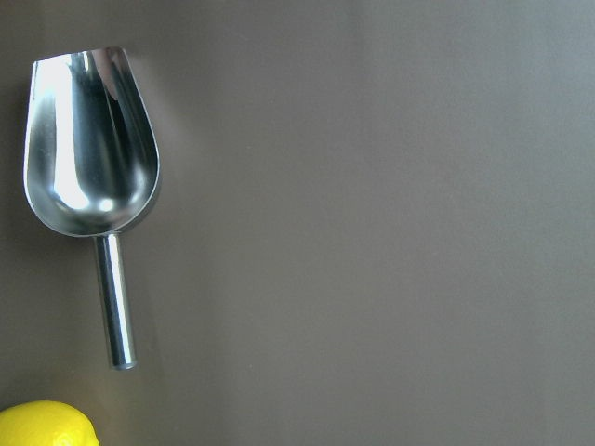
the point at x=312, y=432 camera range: 0.360 m.
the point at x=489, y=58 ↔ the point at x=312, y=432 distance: 0.336 m.
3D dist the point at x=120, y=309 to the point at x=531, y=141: 0.336 m.
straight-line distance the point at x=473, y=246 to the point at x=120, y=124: 0.290 m.
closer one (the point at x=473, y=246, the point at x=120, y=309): The point at x=120, y=309.
